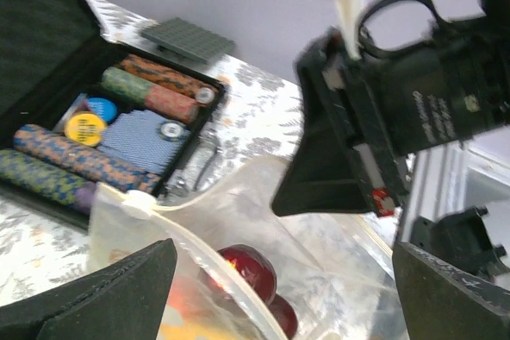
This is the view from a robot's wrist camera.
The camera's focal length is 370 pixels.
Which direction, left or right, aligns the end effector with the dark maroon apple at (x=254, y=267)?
It's left for the dark maroon apple at (x=254, y=267).

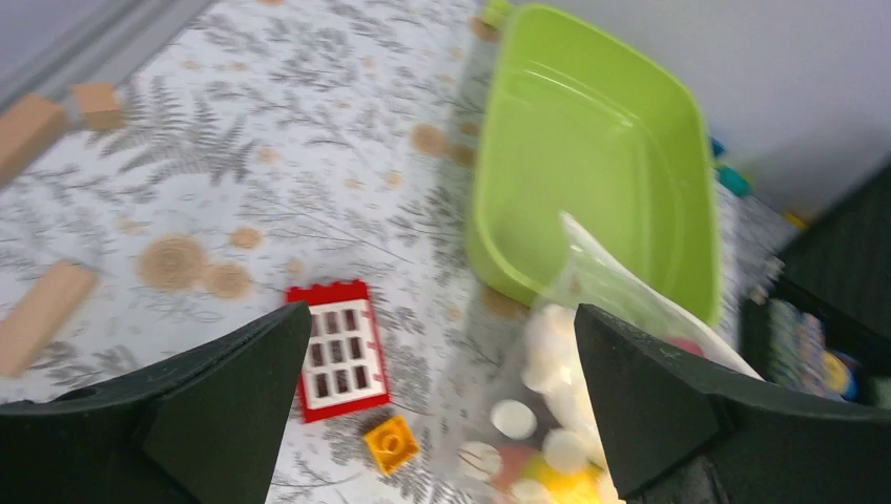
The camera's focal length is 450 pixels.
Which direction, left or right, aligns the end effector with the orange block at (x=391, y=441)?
It's left for the orange block at (x=391, y=441).

